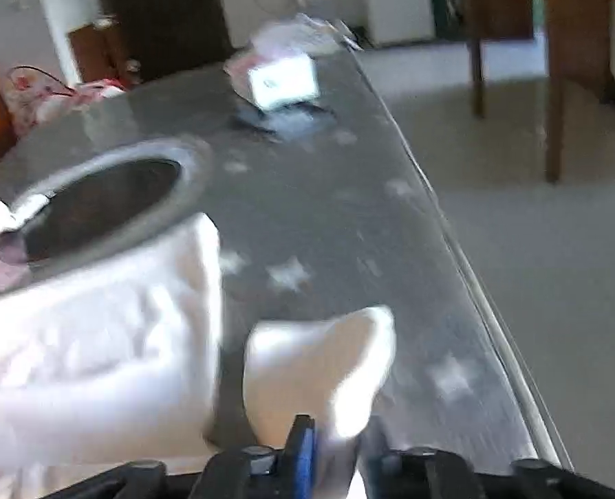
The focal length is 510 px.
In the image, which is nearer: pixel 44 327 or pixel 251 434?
pixel 251 434

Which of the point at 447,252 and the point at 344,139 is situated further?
the point at 344,139

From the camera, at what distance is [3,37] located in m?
3.120

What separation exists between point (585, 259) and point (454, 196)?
0.548 metres

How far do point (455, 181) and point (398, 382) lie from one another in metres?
1.679

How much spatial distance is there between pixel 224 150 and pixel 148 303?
0.886 ft

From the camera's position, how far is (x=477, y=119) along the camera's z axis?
7.490 ft

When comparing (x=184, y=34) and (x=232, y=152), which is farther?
(x=184, y=34)

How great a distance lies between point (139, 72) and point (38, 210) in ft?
13.522

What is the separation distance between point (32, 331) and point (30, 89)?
3.722 metres

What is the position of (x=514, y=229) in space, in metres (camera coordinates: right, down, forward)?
(0.639, -0.073, 1.501)

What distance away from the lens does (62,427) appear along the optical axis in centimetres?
24.7

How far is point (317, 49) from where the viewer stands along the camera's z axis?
879 mm

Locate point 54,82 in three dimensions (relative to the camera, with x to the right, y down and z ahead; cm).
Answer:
(-186.2, -126.4, 330.5)

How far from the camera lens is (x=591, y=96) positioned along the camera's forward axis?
7.665ft

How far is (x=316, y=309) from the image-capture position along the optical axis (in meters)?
0.299

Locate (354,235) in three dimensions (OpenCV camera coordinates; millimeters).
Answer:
(33, -10, 358)

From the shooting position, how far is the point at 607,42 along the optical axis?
2093mm

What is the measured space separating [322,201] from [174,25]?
436.0cm

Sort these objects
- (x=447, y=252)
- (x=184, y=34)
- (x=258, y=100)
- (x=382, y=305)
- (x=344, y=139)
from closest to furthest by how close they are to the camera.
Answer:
(x=382, y=305) < (x=447, y=252) < (x=344, y=139) < (x=258, y=100) < (x=184, y=34)

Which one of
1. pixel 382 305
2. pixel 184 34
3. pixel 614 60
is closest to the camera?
pixel 382 305

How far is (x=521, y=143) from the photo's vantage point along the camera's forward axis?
6.549 feet

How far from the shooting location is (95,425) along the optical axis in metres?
0.245
